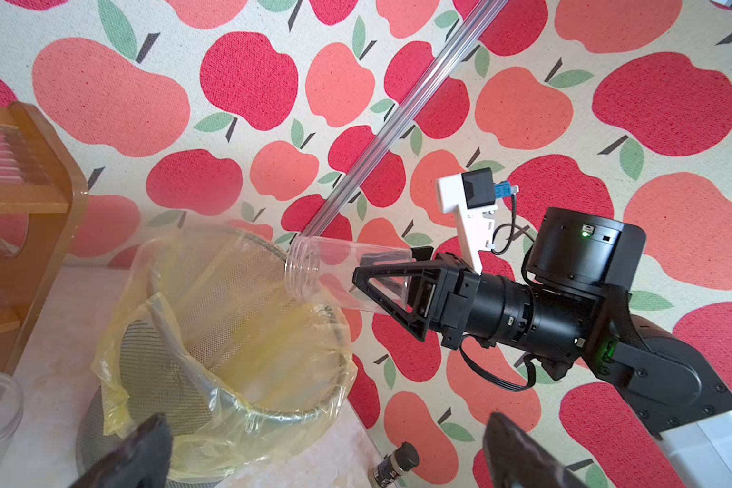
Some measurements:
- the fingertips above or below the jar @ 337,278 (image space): below
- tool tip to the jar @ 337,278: 21.1 cm
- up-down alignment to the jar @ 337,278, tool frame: down: 7.4 cm
